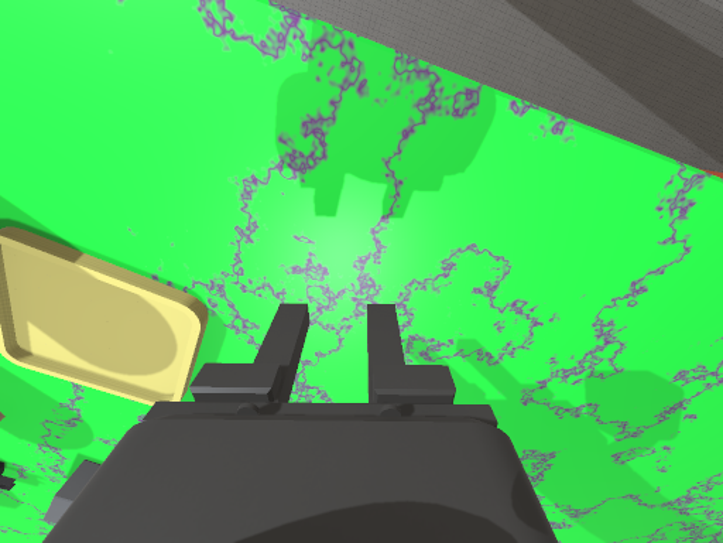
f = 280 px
Measured sideways from the fingers, the position of the tray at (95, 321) is 6.9 in left.
Measured from the camera, the tray is 7.6 in away.
Centering the claw on the surface at (640, 386) means moving it 8.8 in right and 4.3 in down.
To bring the jaws onto the tray vertically in the wrist view, the gripper should travel 2.0 in down.
